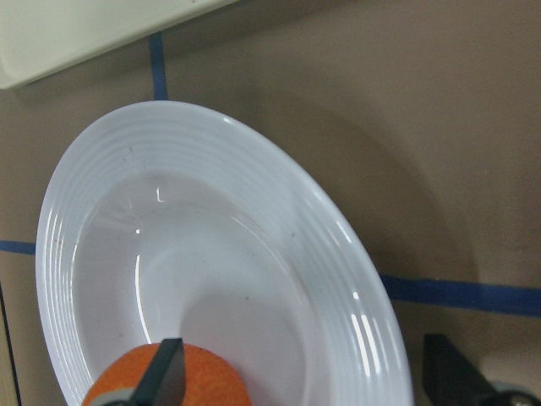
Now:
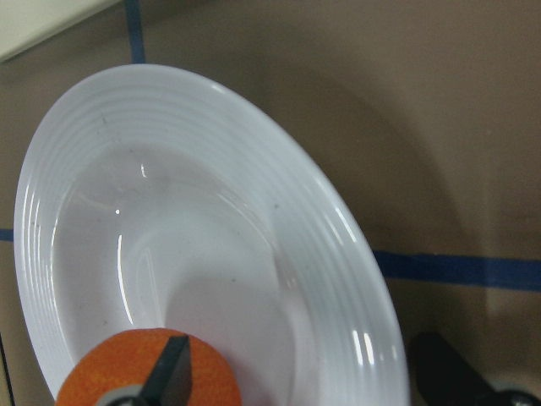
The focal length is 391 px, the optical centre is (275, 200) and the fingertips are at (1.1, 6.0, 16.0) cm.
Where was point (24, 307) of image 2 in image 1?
[43, 320]
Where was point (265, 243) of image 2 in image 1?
[279, 264]
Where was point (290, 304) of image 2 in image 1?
[301, 320]
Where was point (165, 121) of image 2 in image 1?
[188, 152]
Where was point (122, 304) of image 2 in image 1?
[138, 318]
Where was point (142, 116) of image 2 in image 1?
[167, 147]
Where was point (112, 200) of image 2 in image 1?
[132, 220]
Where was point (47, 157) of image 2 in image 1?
[73, 180]
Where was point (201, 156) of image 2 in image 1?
[220, 185]
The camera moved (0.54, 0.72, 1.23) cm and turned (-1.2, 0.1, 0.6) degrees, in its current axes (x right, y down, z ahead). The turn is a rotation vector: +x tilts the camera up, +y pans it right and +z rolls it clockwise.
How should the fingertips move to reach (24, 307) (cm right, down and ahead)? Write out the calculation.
Same point in image 1: (43, 320)
Lens distortion: small
With the camera's turn undone = (43, 320) rotated by (1.2, -0.1, -0.6) degrees = (45, 314)
Shift in x = 45 - 24 = 21 px
Pixels from centre = 45 - 275 = -230 px
Depth = (focal length * move right - pixels from centre * move ahead) / shift = (391 * 0.54 - (-230) * 1.23) / 21 = (211.14 - (-282.9)) / 21 = 494.04 / 21 = 23.5 cm
Right of the camera = (x - centre x) * depth / focal length = (24 - 275) * 23.5 / 391 = -15.1 cm
Down from the camera = (y - centre y) * depth / focal length = (307 - 200) * 23.5 / 391 = 6.4 cm
From the fingertips = (right, down, depth) - fingertips = (-15.1, 6.4, 23.5) - (1.1, 6.0, 16.0) = (-16.2, 0.4, 7.5) cm
Between the fingers? no
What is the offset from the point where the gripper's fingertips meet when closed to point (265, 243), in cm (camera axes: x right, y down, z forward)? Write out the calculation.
Same point in image 1: (279, 264)
Lens distortion: small
With the camera's turn undone = (279, 264) rotated by (1.2, -0.1, -0.6) degrees = (279, 256)
Shift in x = 279 - 265 = 14 px
Pixels from centre = 279 - 275 = 4 px
Depth = (focal length * move right - pixels from centre * move ahead) / shift = (391 * 0.54 - 4 * 1.23) / 14 = (211.14 - 4.92) / 14 = 206.22 / 14 = 14.7 cm
Right of the camera = (x - centre x) * depth / focal length = (265 - 275) * 14.7 / 391 = -0.4 cm
Down from the camera = (y - centre y) * depth / focal length = (243 - 200) * 14.7 / 391 = 1.6 cm
From the fingertips = (right, down, depth) - fingertips = (-0.4, 1.6, 14.7) - (1.1, 6.0, 16.0) = (-1.5, -4.4, -1.3) cm
Between the fingers? no
